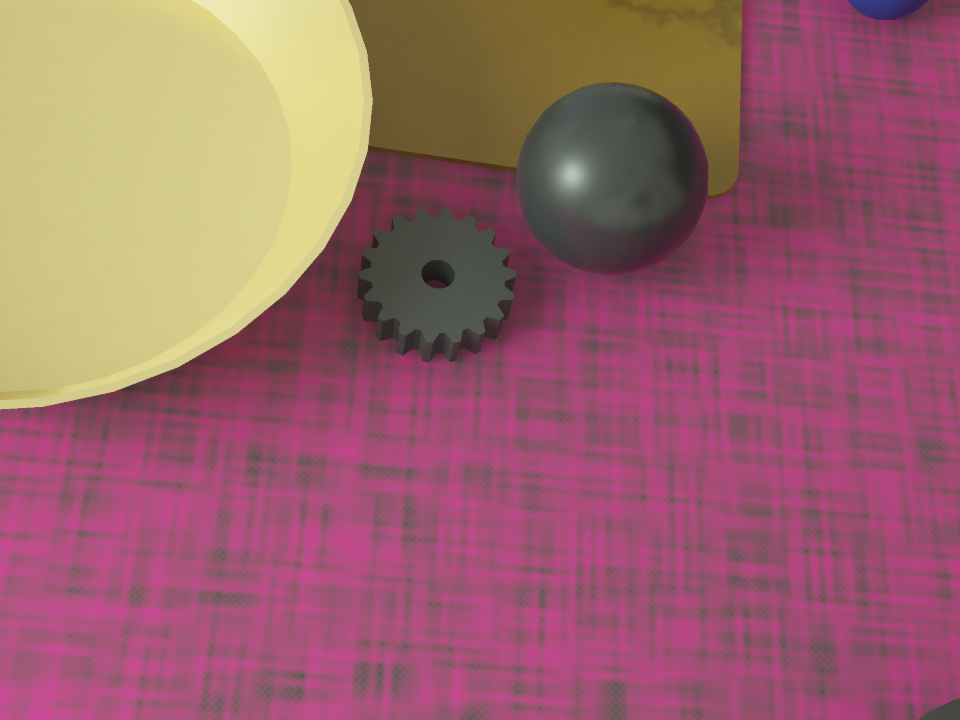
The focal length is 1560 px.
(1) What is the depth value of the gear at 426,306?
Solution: Its depth is about 0.537 m.
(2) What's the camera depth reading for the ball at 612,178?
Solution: Looks like 0.511 m.
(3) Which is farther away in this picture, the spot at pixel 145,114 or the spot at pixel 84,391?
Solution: The spot at pixel 145,114.
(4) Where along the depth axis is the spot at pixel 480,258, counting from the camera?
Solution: Roughly 0.549 m from the viewpoint.
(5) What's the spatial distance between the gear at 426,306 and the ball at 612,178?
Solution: Around 0.078 m, point to point.
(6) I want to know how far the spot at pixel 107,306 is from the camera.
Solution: I'd say 0.532 m.
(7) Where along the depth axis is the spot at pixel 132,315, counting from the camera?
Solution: That's 0.531 m.
